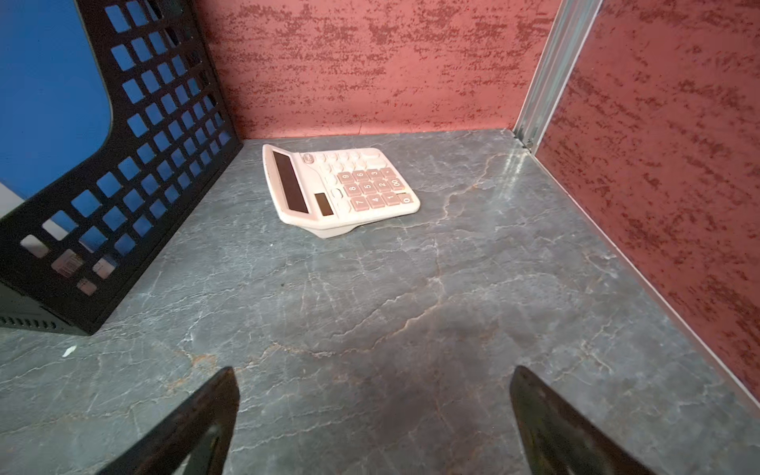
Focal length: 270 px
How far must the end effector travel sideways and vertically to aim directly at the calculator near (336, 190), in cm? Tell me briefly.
Move the gripper 4.2 centimetres to the left and 0.2 centimetres up.
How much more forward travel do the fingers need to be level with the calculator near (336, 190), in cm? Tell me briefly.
Approx. 19.9 centimetres.
